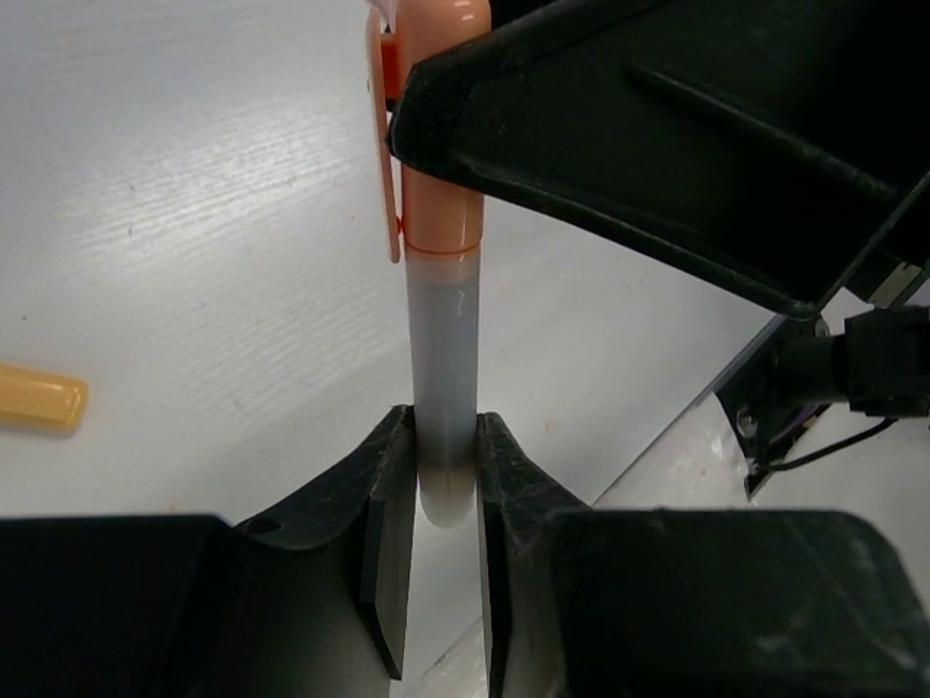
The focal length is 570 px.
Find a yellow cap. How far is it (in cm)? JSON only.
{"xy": [37, 399], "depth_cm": 23.6}
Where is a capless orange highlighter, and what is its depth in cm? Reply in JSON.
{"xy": [443, 214], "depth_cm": 9.9}
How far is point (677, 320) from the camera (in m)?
0.489
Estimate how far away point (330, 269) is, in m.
0.325
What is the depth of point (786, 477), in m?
0.552
